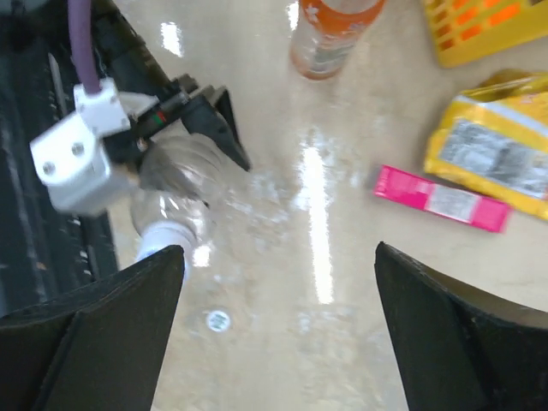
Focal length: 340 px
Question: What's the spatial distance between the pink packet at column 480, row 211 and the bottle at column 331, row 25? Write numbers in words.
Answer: Eleven inches.

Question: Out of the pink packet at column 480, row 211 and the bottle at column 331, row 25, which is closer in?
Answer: The bottle.

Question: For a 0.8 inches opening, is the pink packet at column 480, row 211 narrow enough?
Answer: No.

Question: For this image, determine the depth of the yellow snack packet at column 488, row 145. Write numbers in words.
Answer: Fifteen inches.

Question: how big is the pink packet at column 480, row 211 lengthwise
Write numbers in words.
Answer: Six inches.

